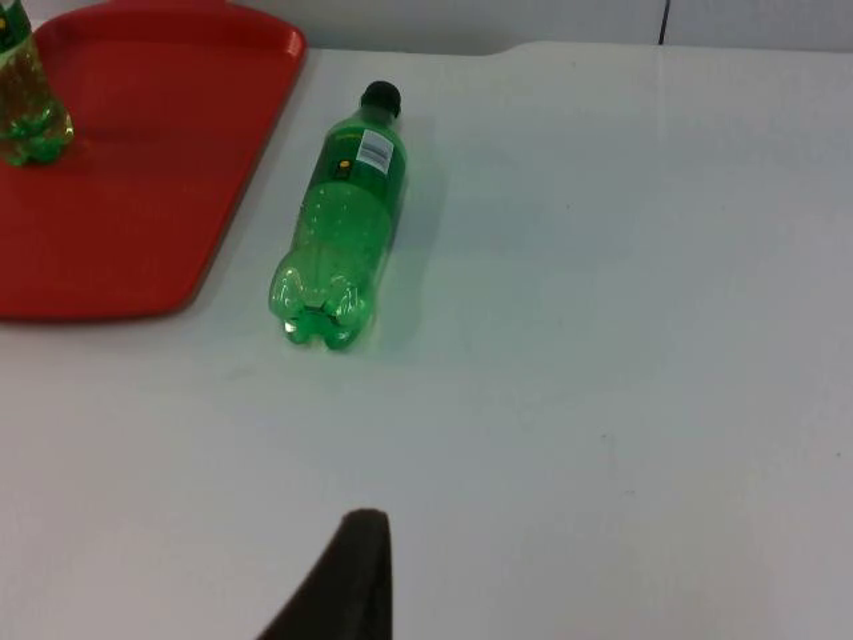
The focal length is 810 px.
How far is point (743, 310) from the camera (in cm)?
51.8
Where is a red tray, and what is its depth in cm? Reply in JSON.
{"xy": [173, 87], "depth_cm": 70.2}
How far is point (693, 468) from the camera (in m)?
0.446
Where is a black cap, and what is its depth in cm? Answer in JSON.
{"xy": [383, 96], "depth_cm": 62.3}
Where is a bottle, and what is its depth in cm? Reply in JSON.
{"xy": [324, 280], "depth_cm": 48.3}
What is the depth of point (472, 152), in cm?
63.3
